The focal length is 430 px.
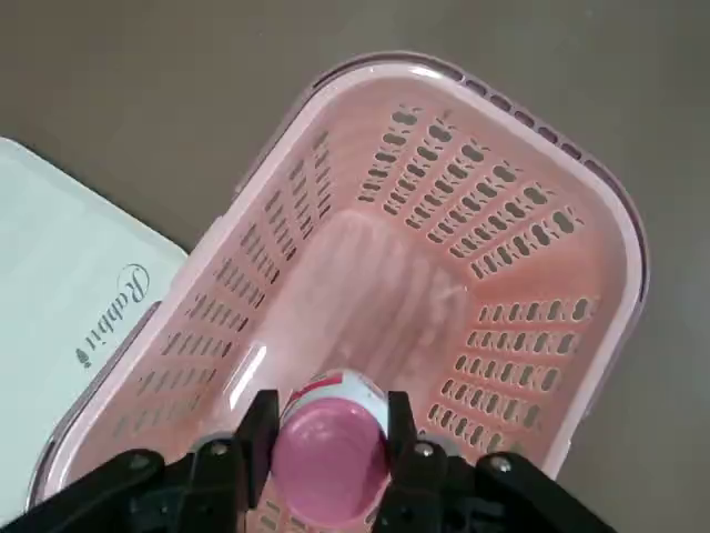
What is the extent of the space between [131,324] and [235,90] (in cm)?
22.2

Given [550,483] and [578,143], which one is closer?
[550,483]

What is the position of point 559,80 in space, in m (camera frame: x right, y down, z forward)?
(0.204, -0.193, 0.429)

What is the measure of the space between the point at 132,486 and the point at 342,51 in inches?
15.97

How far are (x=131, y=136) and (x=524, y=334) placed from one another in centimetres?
35.3

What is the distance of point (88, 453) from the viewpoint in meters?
0.181

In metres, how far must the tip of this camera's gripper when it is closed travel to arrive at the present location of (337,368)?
0.200

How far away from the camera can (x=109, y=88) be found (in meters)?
0.372

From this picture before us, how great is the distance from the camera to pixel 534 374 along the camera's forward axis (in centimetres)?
24.7

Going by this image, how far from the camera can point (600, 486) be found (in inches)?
14.37

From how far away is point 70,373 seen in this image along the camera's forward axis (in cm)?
33.0

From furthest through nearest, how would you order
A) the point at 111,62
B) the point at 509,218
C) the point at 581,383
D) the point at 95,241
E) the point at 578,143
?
1. the point at 578,143
2. the point at 111,62
3. the point at 95,241
4. the point at 509,218
5. the point at 581,383

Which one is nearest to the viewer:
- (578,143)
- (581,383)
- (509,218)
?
(581,383)

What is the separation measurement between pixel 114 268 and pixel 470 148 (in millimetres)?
287

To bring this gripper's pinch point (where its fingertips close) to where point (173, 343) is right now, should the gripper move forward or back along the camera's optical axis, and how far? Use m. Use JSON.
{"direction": "forward", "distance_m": 0.052}

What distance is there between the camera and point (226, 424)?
0.333 metres

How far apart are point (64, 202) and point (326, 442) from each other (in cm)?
33.2

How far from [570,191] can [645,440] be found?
11.07 inches

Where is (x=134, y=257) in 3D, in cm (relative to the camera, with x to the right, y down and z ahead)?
(-18.1, -1.3, 34.9)

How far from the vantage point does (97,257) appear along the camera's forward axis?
34.5 centimetres

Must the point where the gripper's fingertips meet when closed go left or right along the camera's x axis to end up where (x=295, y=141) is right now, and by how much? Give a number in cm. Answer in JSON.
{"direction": "left", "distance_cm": 2.1}

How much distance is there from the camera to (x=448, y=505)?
0.306 ft

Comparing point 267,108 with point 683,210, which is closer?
point 267,108

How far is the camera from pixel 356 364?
35.6 centimetres

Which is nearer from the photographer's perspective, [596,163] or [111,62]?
[596,163]

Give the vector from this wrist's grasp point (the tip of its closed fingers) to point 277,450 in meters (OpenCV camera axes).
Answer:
(-0.016, 0.005, -0.022)

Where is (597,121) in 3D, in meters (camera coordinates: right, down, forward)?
(0.240, -0.151, 0.427)
